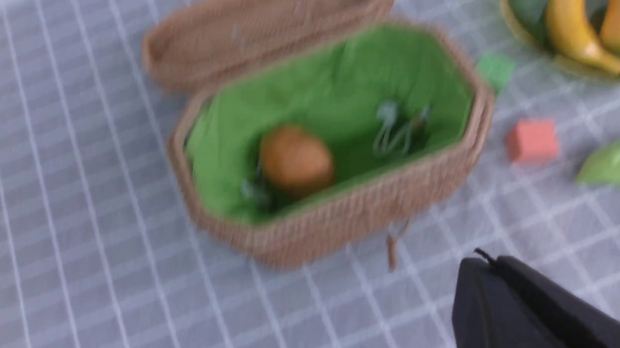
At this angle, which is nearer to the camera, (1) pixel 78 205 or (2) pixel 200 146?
(2) pixel 200 146

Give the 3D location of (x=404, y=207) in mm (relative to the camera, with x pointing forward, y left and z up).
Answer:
(388, -82, -29)

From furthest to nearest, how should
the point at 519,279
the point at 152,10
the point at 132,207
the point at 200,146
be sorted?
the point at 152,10 > the point at 132,207 > the point at 200,146 > the point at 519,279

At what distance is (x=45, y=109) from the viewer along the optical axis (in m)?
0.544

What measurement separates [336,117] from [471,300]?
381mm

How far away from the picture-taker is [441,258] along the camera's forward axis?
44.8cm

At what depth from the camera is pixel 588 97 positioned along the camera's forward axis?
49.6 centimetres

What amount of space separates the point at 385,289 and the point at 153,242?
239 mm

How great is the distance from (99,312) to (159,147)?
0.593 ft

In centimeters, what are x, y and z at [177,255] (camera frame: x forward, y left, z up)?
(45.6, 13.4, -8.3)

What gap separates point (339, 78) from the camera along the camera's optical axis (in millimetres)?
438

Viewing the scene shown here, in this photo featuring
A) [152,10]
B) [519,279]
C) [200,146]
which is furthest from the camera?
[152,10]

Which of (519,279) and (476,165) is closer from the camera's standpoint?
(519,279)

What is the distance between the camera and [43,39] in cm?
59.0

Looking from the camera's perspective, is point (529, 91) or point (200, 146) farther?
point (529, 91)

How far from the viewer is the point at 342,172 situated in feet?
1.543

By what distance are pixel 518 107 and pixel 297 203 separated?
0.273m

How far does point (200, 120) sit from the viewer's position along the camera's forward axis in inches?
15.38

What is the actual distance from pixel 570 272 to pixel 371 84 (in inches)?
10.49

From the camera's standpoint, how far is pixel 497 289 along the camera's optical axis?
3.75 inches

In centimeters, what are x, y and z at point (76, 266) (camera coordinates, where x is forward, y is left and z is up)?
(46.1, 23.8, -9.5)

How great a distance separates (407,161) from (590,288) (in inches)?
8.26

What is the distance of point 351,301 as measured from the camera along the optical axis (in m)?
0.430
